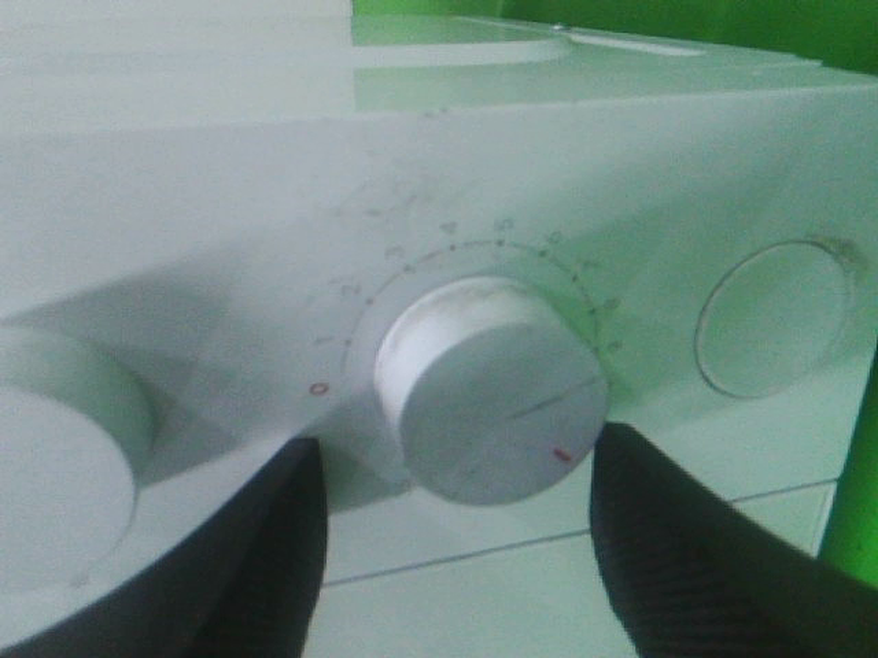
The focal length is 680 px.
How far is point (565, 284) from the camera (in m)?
0.121
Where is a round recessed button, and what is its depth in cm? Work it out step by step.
Pixel: (775, 320)
Edge pixels: (700, 369), (842, 271)
Size in pixels = sqrt((842 - 700)**2 + (369 - 271)**2) = 173 px
True size ~ 3.3 cm
Distance = focal length * true size / size in pixels = 680 * 3.3 / 173 = 13.0 cm
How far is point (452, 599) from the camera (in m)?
0.148
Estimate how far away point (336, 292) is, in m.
0.111
